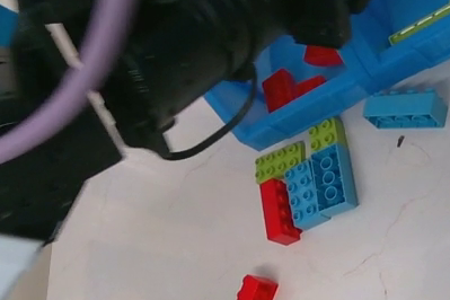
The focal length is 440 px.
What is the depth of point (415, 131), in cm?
39.5
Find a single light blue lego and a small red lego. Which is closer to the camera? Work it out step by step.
Single light blue lego: pixel (407, 108), depth ~ 37.2 cm
Small red lego: pixel (256, 294), depth ~ 44.0 cm
Depths: 37.2 < 44.0
Closer: single light blue lego
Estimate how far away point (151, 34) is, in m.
0.189
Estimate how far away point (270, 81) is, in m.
0.501
